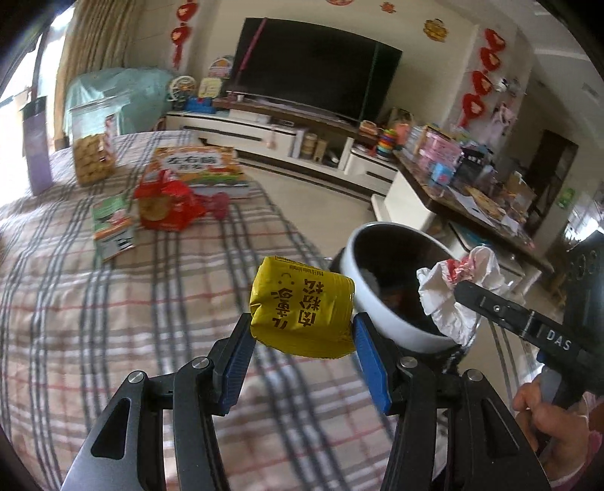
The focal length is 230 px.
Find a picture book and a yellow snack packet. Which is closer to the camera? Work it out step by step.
Picture book: pixel (200, 166), depth ≈ 32.3 cm
Yellow snack packet: pixel (302, 306), depth ≈ 10.8 cm
Compare the depths: 10.8 < 32.3
Closer: yellow snack packet
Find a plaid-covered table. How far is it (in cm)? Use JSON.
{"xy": [113, 321], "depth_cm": 14.4}
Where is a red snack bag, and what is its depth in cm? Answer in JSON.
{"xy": [166, 206], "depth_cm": 21.4}
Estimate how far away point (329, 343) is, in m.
0.11
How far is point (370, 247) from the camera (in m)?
0.33
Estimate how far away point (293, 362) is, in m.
0.17
